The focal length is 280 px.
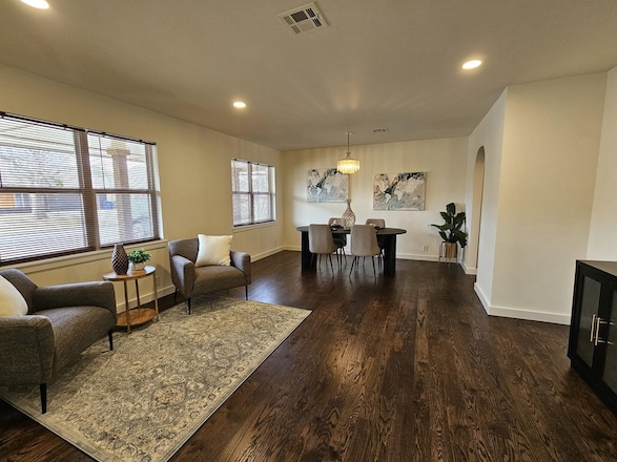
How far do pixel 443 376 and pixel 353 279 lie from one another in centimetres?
243

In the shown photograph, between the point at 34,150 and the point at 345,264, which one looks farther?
the point at 345,264

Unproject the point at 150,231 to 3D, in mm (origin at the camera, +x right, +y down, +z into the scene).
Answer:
(-2079, 8, 3639)

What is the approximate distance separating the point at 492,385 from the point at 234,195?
4627 millimetres

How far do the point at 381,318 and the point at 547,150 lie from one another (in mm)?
2339

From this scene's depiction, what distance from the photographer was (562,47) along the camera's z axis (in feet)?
6.95

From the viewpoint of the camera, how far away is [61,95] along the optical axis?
8.63ft

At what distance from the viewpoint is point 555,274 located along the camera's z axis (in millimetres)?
2894

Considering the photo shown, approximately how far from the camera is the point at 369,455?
1.43 metres

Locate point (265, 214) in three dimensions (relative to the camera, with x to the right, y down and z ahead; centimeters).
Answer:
(-99, -37, 638)

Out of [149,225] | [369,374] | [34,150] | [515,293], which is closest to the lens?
[369,374]

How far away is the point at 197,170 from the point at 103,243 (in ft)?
5.57

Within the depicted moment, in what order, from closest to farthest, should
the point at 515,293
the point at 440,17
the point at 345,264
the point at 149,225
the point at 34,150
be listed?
the point at 440,17 < the point at 34,150 < the point at 515,293 < the point at 149,225 < the point at 345,264

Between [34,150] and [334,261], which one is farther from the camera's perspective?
[334,261]

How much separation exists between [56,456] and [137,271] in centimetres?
164

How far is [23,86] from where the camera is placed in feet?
7.79

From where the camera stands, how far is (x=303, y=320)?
2.98m

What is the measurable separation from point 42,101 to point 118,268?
1.65 metres

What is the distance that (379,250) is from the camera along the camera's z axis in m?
4.60

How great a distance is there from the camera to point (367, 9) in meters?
1.68

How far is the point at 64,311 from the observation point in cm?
209

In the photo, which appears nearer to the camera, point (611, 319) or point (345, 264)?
point (611, 319)

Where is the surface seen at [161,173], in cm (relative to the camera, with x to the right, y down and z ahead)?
(-195, -76, 366)
